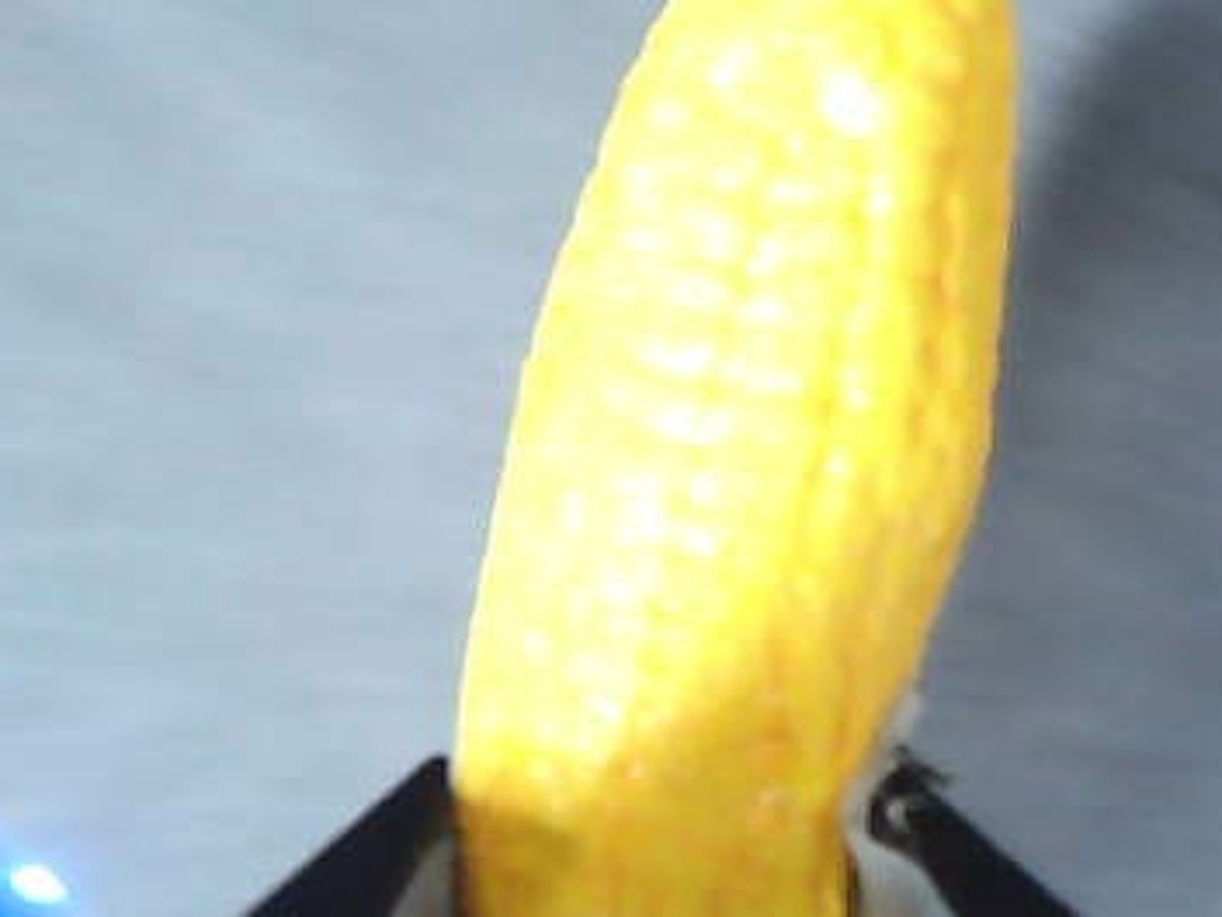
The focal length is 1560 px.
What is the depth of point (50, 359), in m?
0.227
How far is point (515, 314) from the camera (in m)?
0.207
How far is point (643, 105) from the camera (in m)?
0.115
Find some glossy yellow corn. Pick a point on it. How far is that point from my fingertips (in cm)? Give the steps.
Where the fingertips would meet: at (661, 797), depth ≈ 13.4 cm
Glossy yellow corn: at (748, 449), depth ≈ 10.8 cm
Forward = object depth − fingertip depth = 10.8 − 13.4 = -2.6 cm
Right of the fingertips ≈ 0.6 cm
Down from the fingertips ≈ -2.9 cm
Distance = √(forward² + right² + down²) = √((-2.6)² + 0.6² + (-2.9)²) = 3.9 cm
